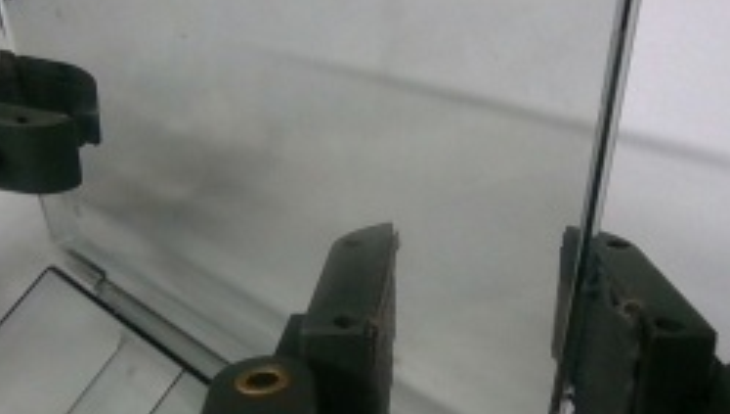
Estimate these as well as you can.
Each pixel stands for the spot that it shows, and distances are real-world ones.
Euclidean distance the spot at pixel (x=664, y=115) to the spot at pixel (x=288, y=409): 19.0 centimetres
distance from camera to the spot at pixel (x=664, y=115): 21.2 centimetres
the spot at pixel (x=661, y=209) z distance from camera: 19.1 centimetres
